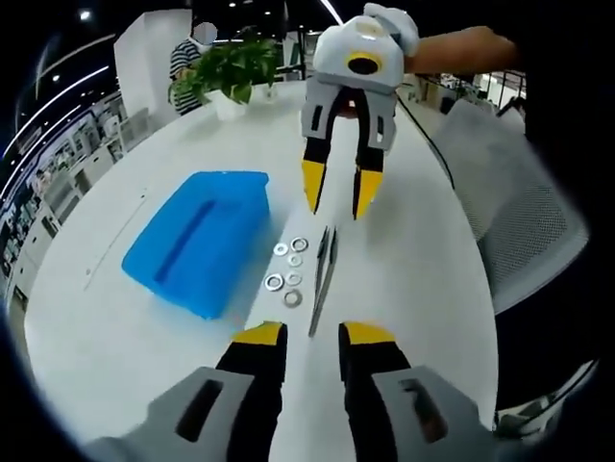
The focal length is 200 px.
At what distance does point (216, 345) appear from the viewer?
0.15 m

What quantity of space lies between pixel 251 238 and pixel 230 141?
1.180ft

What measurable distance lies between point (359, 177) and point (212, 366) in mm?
212

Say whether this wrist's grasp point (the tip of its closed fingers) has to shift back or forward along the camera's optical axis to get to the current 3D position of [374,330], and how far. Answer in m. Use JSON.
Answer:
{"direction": "back", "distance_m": 0.023}

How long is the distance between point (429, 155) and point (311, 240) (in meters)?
0.34

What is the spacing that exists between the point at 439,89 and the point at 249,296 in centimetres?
534.2

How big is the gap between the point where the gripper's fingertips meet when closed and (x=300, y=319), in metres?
0.05

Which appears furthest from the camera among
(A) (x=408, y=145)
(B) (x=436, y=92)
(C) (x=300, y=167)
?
(B) (x=436, y=92)

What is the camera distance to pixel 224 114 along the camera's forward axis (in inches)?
23.16

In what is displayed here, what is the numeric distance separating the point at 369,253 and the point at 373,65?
0.18 m

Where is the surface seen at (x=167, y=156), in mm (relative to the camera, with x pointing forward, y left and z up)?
(446, 414, 215)

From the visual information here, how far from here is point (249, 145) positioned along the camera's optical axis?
0.41 m

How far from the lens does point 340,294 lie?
179mm

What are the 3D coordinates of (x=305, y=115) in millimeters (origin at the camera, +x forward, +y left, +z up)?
(165, 6, 106)

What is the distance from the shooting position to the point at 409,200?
0.27 meters

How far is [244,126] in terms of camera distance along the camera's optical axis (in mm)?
520

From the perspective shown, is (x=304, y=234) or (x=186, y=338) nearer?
(x=186, y=338)

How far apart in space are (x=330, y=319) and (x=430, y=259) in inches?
5.13

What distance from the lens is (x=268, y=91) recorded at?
666mm

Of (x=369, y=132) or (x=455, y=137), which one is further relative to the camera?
(x=455, y=137)

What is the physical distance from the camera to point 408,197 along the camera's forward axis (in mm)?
270

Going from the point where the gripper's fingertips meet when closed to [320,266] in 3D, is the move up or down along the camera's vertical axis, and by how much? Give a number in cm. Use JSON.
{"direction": "up", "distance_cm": 2.4}

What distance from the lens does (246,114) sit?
63.0 centimetres

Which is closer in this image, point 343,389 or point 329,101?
point 343,389

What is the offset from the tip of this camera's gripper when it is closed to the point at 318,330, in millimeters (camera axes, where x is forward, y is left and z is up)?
(42, -2, -25)

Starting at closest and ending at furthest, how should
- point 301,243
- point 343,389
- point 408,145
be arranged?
point 343,389 < point 301,243 < point 408,145

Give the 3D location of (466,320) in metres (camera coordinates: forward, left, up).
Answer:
(0.145, -0.155, -0.088)
